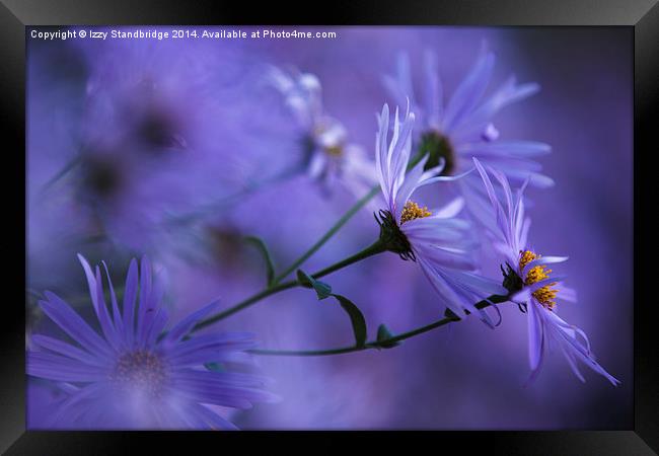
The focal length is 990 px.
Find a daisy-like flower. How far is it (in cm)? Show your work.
Location: (141, 363)
Edge pixels: (31, 338), (273, 397)
Size in the image = sqrt((273 - 31)**2 + (397 - 338)**2) = 249 px
Physical size ~ 5.0 cm
Depth = focal length * physical size / size in the image = 990 * 5.0 / 249 = 19.9 cm
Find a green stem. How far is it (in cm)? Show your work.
Location: (381, 342)
Edge pixels: (249, 352), (509, 297)
Size in the image = sqrt((509 - 249)**2 + (352 - 297)**2) = 266 px
Physical size ~ 4.9 cm
Depth = focal length * physical size / size in the image = 990 * 4.9 / 266 = 18.2 cm
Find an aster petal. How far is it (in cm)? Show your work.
Location: (218, 389)
Edge pixels: (172, 379), (274, 399)
Size in the image = sqrt((274 - 172)**2 + (399 - 379)**2) = 104 px
Physical size ~ 2.1 cm
Depth = focal length * physical size / size in the image = 990 * 2.1 / 104 = 20.0 cm
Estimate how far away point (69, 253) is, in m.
0.232
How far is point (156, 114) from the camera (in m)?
0.232
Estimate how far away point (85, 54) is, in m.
0.228
